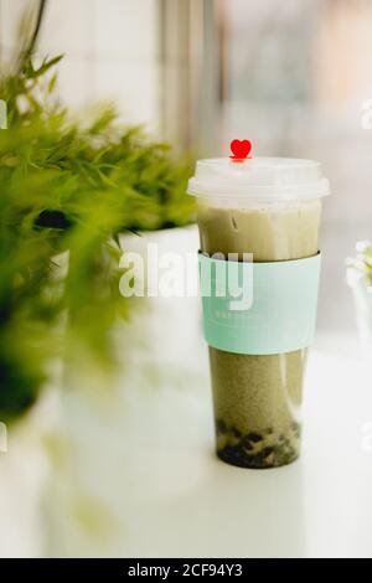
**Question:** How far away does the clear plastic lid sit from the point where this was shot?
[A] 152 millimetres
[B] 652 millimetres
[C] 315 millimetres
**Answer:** [B] 652 millimetres

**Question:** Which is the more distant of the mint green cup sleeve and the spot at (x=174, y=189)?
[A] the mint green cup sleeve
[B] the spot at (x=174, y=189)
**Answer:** [B] the spot at (x=174, y=189)

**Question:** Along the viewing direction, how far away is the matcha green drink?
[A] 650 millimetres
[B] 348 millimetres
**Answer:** [A] 650 millimetres

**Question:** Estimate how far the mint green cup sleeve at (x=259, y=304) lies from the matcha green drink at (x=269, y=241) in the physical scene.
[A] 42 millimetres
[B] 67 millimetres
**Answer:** [A] 42 millimetres

